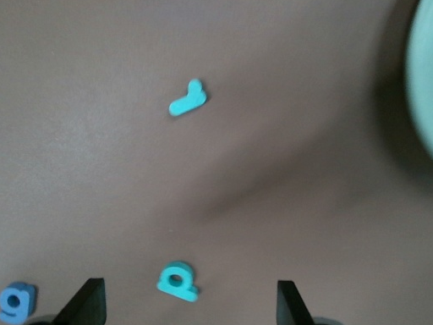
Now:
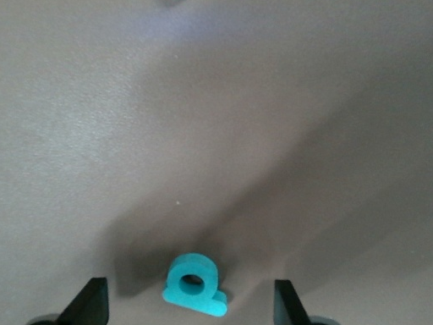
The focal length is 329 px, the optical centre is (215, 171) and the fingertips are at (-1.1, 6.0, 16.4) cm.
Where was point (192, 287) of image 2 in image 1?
[176, 282]
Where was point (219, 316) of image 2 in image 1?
[192, 301]
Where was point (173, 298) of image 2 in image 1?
[163, 288]
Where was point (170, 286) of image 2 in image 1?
[162, 280]
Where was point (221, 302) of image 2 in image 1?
[194, 293]
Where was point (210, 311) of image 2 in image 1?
[186, 298]
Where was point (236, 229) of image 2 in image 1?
[205, 248]
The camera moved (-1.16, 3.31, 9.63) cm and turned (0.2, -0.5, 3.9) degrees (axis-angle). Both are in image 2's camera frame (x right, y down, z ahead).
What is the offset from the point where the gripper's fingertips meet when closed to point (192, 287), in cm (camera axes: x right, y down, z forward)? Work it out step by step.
Match in image 1: (176, 282)
Lens distortion: small
Without the rotation = (176, 282) rotated by (-0.2, 0.5, -3.9) degrees = (187, 285)
Disparity in x = 187 − 192 = -5 px, too small to triangulate
Depth by eye ≈ 15.5 cm
Right of the camera = (x − centre x) × depth / focal length = (192 − 215) × 15.5 / 329 = -1.1 cm
Down from the camera = (y − centre y) × depth / focal length = (287 − 171) × 15.5 / 329 = 5.5 cm
Offset = (right, down, depth) − fingertips = (-1.1, 5.5, 15.5) − (-1.1, 6.0, 16.4) = (0.0, -0.5, -0.9) cm
Between the fingers? yes
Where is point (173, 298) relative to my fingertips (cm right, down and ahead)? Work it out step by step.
Match in image 1: (163, 288)
Lens distortion: small
Without the rotation = (163, 288) rotated by (-0.2, 0.5, -3.9) degrees = (174, 292)
Disparity in y = 292 − 298 = -6 px, too small to triangulate
Depth by eye ≈ 15.1 cm
Right of the camera = (x − centre x) × depth / focal length = (173 − 215) × 15.1 / 329 = -1.9 cm
Down from the camera = (y − centre y) × depth / focal length = (298 − 171) × 15.1 / 329 = 5.8 cm
Offset = (right, down, depth) − fingertips = (-1.9, 5.8, 15.1) − (-1.1, 6.0, 16.4) = (-0.8, -0.2, -1.3) cm
Between the fingers? yes
